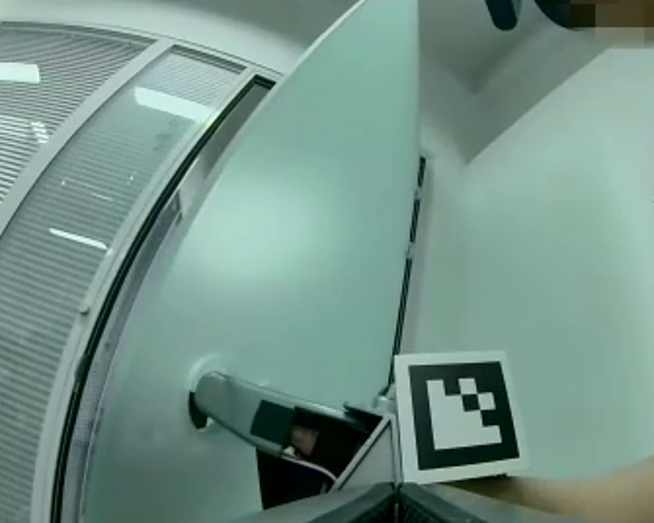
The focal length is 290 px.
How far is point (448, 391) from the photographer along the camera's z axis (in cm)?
12.2

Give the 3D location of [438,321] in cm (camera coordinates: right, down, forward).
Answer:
(39.4, 20.3, 98.6)

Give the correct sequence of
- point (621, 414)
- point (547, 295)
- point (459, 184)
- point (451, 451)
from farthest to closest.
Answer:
point (459, 184) > point (547, 295) > point (621, 414) > point (451, 451)

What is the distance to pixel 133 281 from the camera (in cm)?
75.8

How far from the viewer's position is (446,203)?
4.248 feet

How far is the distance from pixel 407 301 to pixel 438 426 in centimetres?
90.3

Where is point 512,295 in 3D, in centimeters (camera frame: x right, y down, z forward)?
(60.3, 8.8, 84.6)

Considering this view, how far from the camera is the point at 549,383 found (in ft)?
1.895

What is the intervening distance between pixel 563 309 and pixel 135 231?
1201 millimetres

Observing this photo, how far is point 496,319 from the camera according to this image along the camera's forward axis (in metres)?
0.866

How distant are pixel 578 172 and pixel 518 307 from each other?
508mm

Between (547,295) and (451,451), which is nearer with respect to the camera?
(451,451)

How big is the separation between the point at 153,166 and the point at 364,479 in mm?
1065

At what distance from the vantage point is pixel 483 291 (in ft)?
3.241

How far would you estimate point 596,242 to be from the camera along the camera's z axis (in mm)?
623

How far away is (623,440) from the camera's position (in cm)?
34.1

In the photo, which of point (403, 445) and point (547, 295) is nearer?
point (403, 445)

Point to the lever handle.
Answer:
(248, 414)
